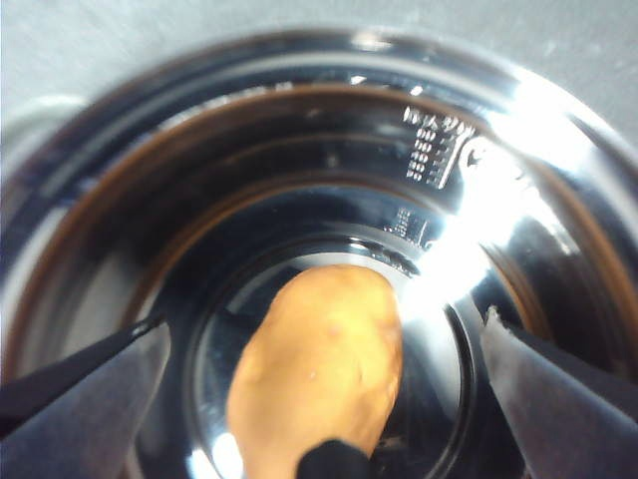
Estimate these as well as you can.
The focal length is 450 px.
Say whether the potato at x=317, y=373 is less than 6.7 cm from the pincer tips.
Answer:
Yes
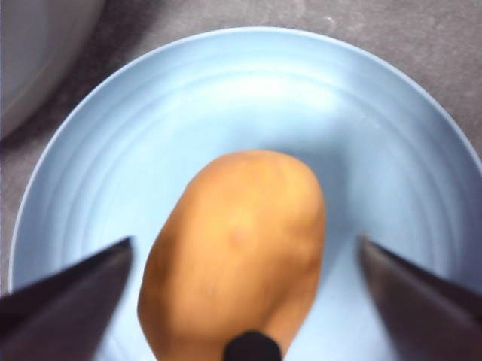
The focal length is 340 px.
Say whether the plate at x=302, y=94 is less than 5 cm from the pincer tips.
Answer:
No
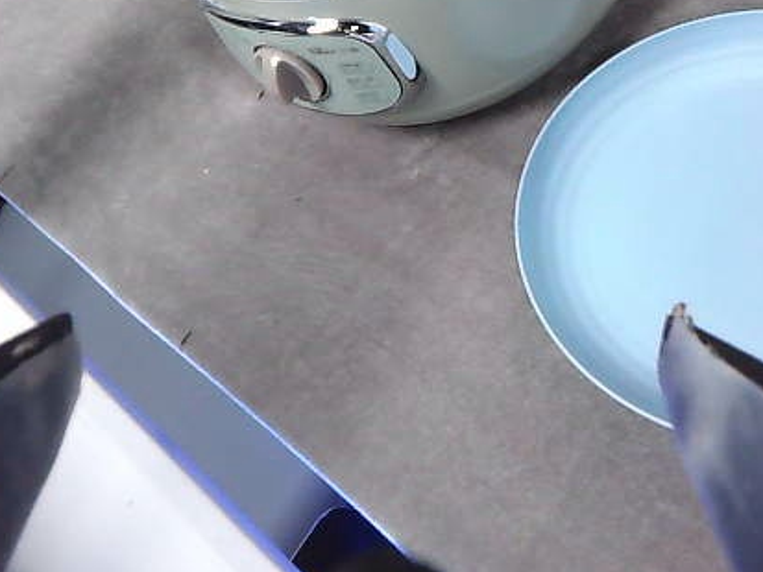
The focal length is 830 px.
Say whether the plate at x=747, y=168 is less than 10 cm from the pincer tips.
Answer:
No
